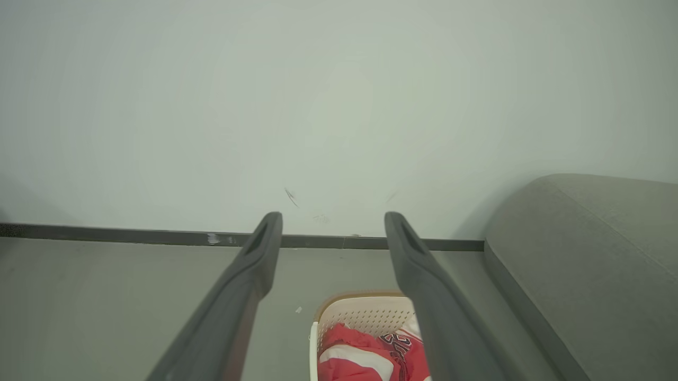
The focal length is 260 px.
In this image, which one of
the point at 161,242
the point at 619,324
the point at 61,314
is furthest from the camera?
the point at 161,242

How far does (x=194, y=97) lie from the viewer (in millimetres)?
496

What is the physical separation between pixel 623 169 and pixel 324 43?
0.897 m

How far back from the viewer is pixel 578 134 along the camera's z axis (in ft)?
2.028

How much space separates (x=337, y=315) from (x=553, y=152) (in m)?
0.659

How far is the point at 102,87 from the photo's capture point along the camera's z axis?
46.7cm

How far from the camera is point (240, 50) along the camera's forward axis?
0.460m

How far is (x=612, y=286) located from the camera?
41.6 centimetres

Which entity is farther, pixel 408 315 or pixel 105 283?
pixel 105 283

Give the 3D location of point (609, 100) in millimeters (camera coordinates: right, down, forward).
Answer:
(637, -198, 573)

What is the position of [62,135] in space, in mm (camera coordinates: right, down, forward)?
(-567, -101, 504)

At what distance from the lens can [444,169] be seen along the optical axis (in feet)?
2.126

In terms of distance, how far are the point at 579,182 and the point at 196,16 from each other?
826 mm

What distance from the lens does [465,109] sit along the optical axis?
56.4 centimetres

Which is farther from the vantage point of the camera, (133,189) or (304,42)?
(133,189)

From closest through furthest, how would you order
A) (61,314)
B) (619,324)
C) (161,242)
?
1. (619,324)
2. (61,314)
3. (161,242)

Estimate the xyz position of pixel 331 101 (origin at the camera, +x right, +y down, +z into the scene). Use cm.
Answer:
(-1.3, -16.8, 52.8)

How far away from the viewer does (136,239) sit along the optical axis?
0.665 meters

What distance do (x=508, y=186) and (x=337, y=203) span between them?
0.468 m

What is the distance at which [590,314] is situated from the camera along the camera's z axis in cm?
44.0

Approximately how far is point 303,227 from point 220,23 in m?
0.497

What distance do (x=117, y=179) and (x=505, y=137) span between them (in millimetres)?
905

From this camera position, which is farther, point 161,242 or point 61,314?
point 161,242
